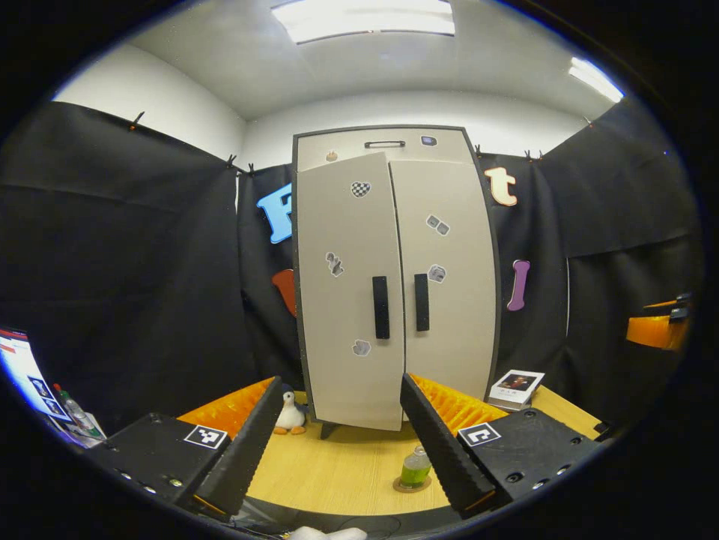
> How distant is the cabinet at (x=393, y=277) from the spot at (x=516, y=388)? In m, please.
around 0.582 meters
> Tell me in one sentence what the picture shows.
The picture shows a fisheye view of a beige two-door cabinet on a wooden table, with robot gripper parts in the foreground and black curtains behind.
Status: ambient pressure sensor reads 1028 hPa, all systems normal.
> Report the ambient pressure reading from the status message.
The ambient pressure is 1028 hPa.
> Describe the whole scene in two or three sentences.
A pale cabinet with two doors, black handles and several stickers stands on a wooden table, with black curtains hung around it. A penguin toy sits by its left side, a small container of green liquid stands in front, and a white box or book lies to the right. Colorful letter shapes are on the curtains, and black and orange gripper parts reach in from below.
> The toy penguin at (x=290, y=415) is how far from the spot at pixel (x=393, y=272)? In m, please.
around 0.649 meters
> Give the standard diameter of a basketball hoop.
18 inches (about 46 cm)
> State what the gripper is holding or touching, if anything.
Nothing
